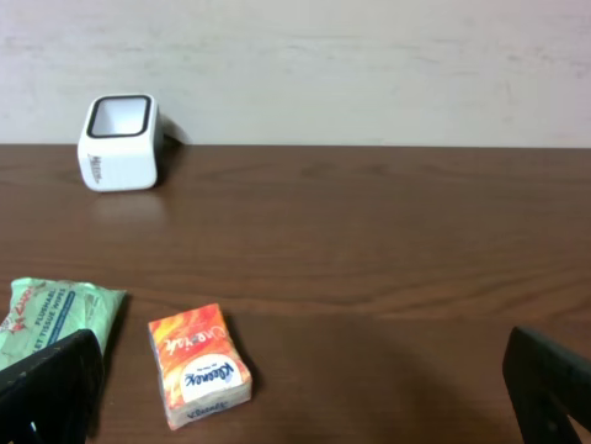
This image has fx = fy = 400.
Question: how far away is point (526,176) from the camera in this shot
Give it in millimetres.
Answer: Approximately 507 mm

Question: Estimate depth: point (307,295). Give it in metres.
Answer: Approximately 0.339 m

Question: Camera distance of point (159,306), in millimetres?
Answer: Approximately 331 mm

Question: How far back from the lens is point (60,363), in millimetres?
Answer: Approximately 83 mm

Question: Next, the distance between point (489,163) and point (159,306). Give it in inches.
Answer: Approximately 17.9 in

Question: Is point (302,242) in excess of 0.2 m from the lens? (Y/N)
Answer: Y

